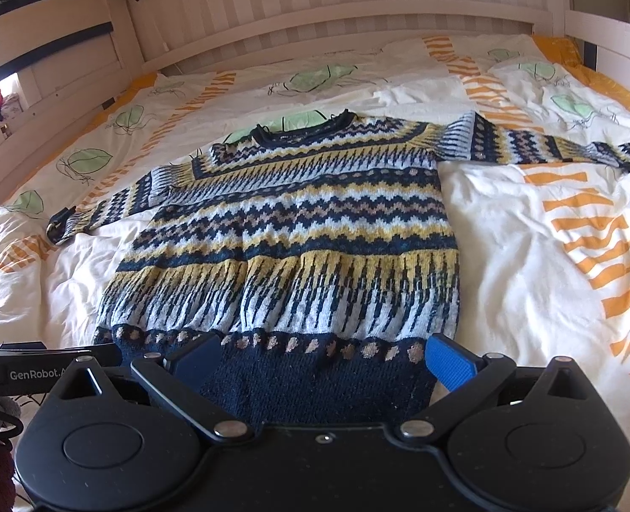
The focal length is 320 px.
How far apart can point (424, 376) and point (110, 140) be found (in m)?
1.002

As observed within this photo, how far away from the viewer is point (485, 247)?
0.243 meters

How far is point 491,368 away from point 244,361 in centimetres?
16.8

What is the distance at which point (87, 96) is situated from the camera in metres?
0.877

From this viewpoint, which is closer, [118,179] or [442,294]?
[442,294]

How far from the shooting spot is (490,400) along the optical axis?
6.5 cm

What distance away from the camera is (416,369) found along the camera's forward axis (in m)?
0.171

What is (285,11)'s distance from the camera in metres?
0.950

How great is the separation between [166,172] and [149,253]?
0.791 feet

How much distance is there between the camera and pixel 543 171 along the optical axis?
0.292 meters

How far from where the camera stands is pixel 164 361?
0.293 ft

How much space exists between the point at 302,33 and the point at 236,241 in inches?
43.42

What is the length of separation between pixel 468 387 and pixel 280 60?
1.326 metres

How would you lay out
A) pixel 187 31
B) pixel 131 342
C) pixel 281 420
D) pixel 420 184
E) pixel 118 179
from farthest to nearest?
1. pixel 187 31
2. pixel 118 179
3. pixel 420 184
4. pixel 131 342
5. pixel 281 420

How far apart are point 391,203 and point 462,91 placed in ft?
1.403

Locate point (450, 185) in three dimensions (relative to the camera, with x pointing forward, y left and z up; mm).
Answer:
(317, -148, 79)

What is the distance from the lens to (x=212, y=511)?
0.035 metres

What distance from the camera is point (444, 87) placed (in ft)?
1.783

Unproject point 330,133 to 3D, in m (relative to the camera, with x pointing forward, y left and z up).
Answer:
(0.472, -0.024, 0.195)

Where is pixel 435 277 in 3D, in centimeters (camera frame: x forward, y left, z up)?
(21.9, -8.9, -1.6)

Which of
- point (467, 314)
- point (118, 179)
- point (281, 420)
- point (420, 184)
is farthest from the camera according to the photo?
point (118, 179)

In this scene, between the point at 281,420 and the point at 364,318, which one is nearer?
the point at 281,420

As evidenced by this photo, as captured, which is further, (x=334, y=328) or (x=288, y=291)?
(x=288, y=291)
